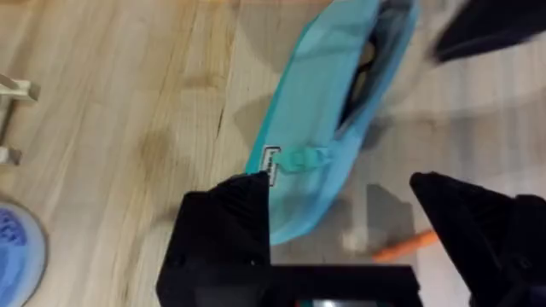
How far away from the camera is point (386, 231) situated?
0.284 m

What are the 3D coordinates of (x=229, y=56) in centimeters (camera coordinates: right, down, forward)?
(-4.3, -10.5, 32.6)

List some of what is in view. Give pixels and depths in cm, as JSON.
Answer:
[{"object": "wooden stand", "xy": [13, 87], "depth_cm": 29.7}, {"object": "blue-and-white canister", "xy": [13, 250], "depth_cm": 24.1}, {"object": "pen", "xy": [406, 247], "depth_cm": 27.4}]

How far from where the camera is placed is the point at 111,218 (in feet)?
0.939

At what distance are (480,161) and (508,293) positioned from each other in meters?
0.230

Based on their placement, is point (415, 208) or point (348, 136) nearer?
point (348, 136)

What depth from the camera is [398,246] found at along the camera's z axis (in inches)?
10.87

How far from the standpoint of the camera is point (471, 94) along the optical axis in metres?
0.317

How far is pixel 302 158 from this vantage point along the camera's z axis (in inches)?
8.18

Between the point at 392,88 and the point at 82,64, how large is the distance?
32.2 cm

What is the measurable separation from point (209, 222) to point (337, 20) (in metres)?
0.194

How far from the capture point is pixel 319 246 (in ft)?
0.921

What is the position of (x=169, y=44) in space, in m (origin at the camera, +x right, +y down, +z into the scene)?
(-0.107, -0.119, 0.329)

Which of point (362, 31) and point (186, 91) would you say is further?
point (186, 91)

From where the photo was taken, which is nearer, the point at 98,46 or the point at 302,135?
the point at 302,135

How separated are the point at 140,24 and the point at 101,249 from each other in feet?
0.766

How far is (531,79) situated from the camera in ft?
1.055

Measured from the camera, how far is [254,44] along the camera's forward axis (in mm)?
330
